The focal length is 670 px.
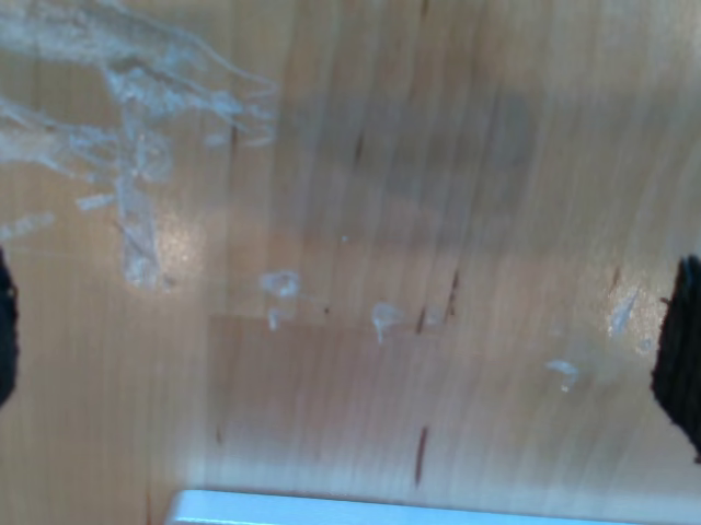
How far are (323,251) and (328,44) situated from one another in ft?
0.105

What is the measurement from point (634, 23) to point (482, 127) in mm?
24

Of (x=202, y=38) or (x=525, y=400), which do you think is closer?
(x=202, y=38)

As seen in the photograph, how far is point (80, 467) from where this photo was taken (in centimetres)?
12.8

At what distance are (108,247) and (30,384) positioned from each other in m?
0.033

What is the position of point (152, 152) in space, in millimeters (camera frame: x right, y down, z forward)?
(-30, -16, 97)

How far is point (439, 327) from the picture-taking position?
0.114 metres

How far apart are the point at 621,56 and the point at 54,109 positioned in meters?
0.079

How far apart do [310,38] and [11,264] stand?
0.059 meters

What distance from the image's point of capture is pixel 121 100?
0.094 metres

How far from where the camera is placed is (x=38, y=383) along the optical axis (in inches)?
4.64

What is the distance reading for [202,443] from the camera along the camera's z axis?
0.126 m

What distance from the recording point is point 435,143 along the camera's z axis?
98 mm

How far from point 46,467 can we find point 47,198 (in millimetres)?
57

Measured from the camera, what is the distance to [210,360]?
11.7 centimetres

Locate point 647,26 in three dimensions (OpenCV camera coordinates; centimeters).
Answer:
(3.9, -3.1, 9.0)

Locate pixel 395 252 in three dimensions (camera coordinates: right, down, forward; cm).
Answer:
(0.6, -0.1, 10.7)

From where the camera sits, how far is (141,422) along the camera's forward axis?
0.404 ft

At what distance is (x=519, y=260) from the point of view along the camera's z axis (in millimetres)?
108
